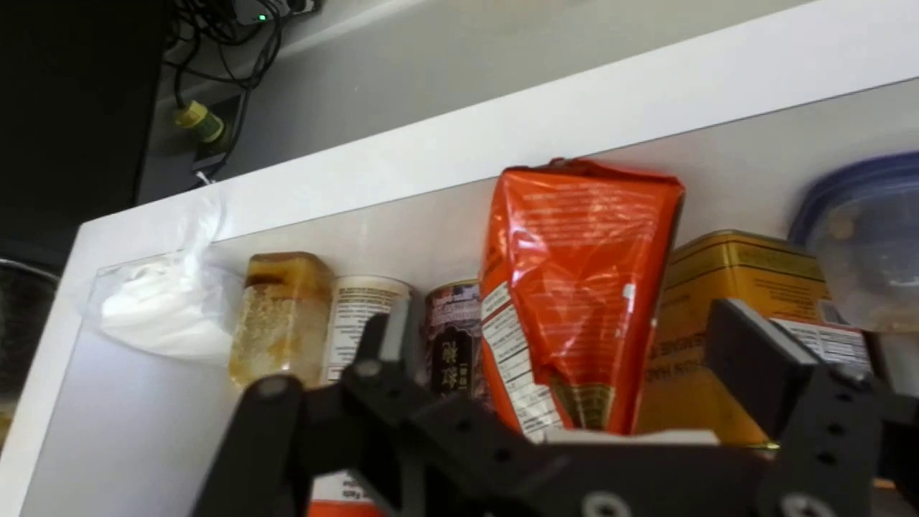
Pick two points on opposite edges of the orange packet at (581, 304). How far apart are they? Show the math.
True size ≈ 6.6 cm
Edges: (480, 284), (652, 318)
Size in the image = sqrt((652 - 480)^2 + (318 - 284)^2) = 175 px
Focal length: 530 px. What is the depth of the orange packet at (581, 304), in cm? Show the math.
Distance from the camera = focal length * true size / size in the image = 530 * 6.6 / 175 = 20.0 cm
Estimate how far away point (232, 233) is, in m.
0.28
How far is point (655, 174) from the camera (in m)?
0.20
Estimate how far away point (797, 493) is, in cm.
7.4
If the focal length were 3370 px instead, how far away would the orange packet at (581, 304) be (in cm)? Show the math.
Distance from the camera = focal length * true size / size in the image = 3370 * 6.6 / 175 = 127.1 cm
